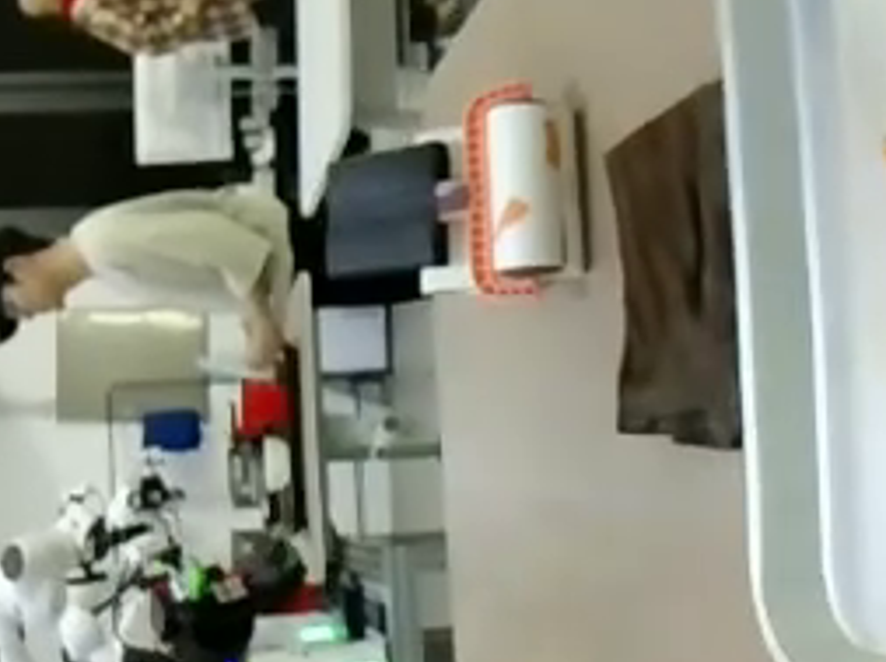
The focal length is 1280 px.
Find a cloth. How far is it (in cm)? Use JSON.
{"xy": [674, 376], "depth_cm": 61.6}
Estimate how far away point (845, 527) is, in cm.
48.1
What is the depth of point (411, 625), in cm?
245.2
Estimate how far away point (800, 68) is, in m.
0.50
